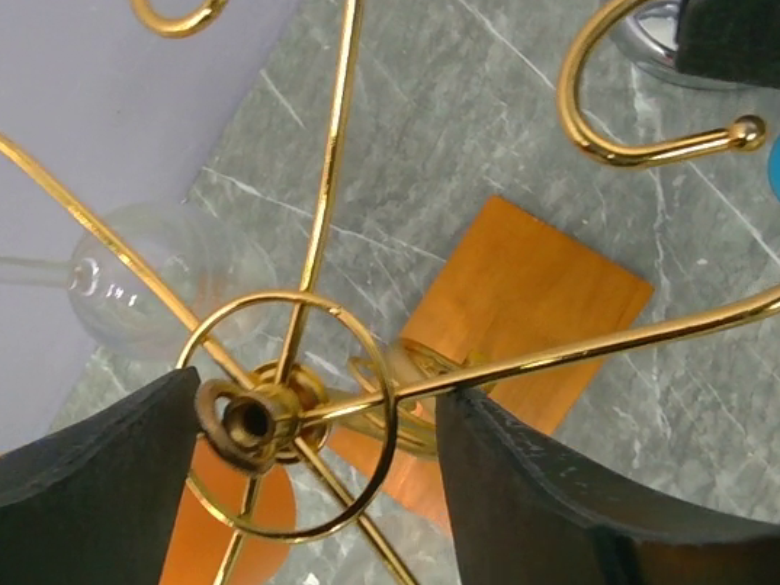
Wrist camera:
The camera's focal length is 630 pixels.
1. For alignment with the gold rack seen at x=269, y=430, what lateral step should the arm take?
Left 0.8cm.
